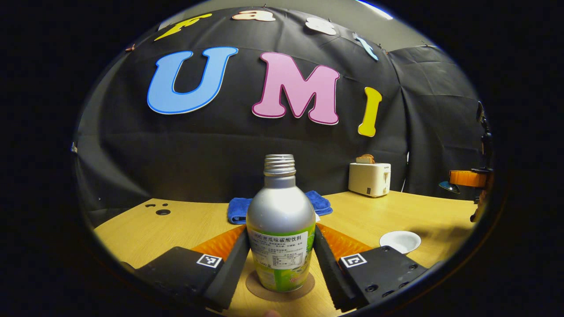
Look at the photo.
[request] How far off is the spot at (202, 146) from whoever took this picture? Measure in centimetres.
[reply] It's roughly 38.1 cm from the lens.
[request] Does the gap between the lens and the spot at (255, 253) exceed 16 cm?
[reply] no
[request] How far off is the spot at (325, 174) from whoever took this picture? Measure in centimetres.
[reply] Roughly 56.2 cm from the viewpoint.
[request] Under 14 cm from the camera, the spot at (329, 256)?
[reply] yes
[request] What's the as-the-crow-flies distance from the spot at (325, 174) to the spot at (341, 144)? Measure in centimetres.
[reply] I'd say 15.7 cm.
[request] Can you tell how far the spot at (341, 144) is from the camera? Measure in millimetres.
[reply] Depth: 557 mm.
